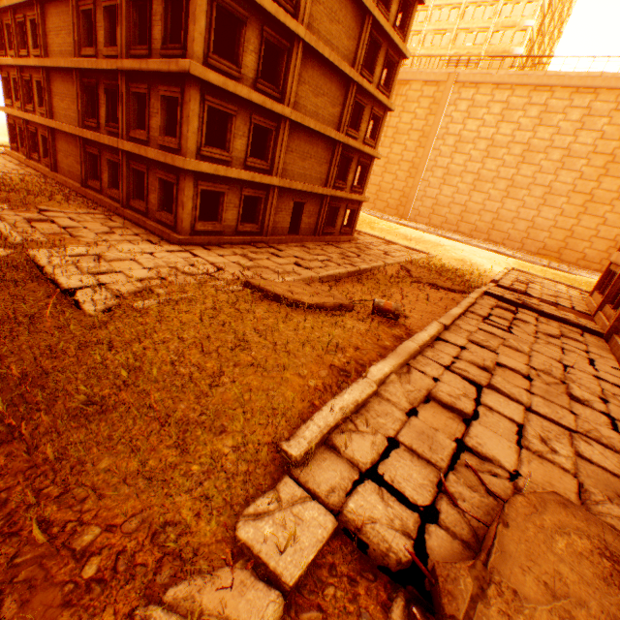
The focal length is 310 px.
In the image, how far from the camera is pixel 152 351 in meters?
5.78

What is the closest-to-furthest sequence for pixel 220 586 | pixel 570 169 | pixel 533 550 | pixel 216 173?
1. pixel 220 586
2. pixel 533 550
3. pixel 216 173
4. pixel 570 169

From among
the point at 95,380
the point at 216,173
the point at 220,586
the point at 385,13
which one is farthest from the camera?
the point at 385,13

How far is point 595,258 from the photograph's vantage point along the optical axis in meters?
34.8

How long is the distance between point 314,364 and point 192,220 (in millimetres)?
10618

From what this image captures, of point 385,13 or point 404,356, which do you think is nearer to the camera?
point 404,356

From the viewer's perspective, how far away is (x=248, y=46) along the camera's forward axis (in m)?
12.4

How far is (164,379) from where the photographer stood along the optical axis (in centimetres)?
511

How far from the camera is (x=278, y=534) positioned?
320 centimetres

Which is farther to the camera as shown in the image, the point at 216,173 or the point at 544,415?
the point at 216,173

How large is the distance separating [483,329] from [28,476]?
38.4 ft

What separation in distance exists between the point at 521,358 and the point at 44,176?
2736 cm

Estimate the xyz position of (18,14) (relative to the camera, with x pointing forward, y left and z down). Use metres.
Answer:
(19.80, 18.59, -18.90)

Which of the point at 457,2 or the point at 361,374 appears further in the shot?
the point at 457,2

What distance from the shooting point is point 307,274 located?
1298cm

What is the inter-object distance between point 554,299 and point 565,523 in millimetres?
19427

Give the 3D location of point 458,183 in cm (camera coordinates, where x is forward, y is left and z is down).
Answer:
(4153, -1992, -1694)

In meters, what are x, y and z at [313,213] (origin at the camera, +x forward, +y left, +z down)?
(20.08, -0.22, -6.24)

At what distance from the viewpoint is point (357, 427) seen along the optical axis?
4.81m

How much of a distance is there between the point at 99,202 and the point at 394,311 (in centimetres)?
1703

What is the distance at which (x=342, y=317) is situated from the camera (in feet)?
29.4

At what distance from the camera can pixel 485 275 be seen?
2272 cm

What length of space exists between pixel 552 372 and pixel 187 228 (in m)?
14.0
